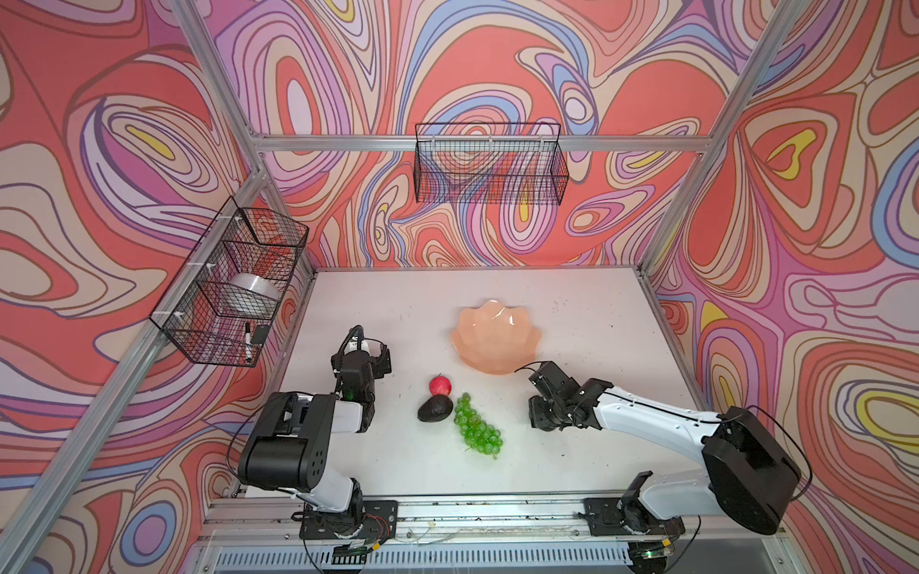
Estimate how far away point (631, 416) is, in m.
0.552
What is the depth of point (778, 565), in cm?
70.8
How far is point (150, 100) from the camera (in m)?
0.636
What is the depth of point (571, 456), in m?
0.834
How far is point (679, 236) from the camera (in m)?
1.099
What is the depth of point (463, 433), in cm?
84.1
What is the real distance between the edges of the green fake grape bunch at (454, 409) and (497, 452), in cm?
14.3
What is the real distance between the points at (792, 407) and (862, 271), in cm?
29.6
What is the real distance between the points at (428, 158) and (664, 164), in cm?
67.1
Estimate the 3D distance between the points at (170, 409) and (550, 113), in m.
1.072
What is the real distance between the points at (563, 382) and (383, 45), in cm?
82.9
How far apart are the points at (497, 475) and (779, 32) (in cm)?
113.2
